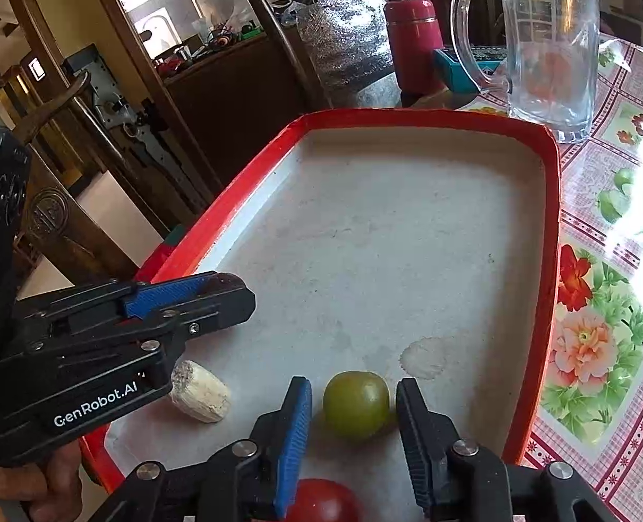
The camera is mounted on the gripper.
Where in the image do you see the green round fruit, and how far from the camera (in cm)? (356, 406), 10.6 centimetres
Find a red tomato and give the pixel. (316, 519)
